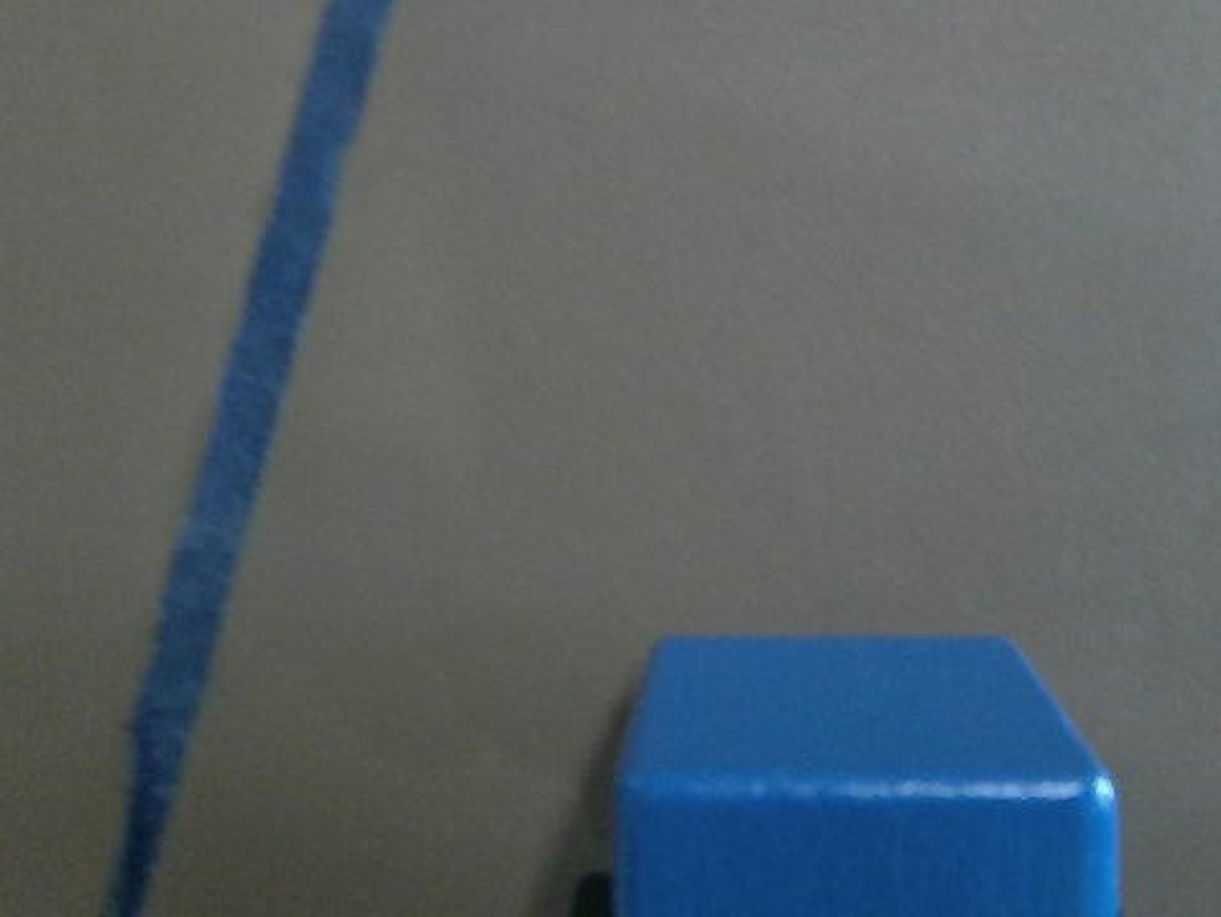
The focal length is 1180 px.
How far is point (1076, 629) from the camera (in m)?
0.181
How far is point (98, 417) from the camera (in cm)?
18.1
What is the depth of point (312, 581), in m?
0.181
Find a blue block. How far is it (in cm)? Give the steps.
Position in the image: (805, 775)
Endpoints: (621, 777), (1107, 777)
Apparent size = 1107 - 621 = 486 px
Physical size ≈ 5.3 cm
Distance from the camera = focal length · physical size / apparent size = 1180 · 5.3 / 486 = 12.9 cm
